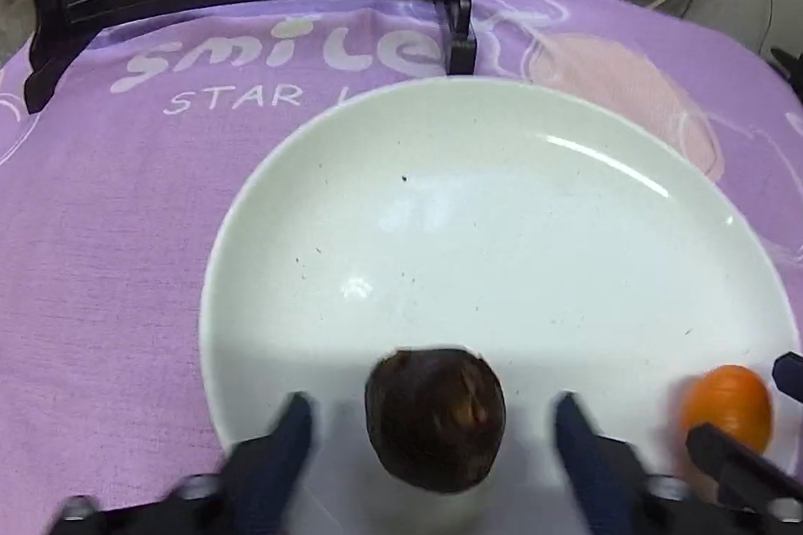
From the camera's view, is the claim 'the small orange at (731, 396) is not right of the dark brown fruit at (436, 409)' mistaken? yes
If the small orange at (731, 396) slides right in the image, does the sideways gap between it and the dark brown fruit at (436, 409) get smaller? no
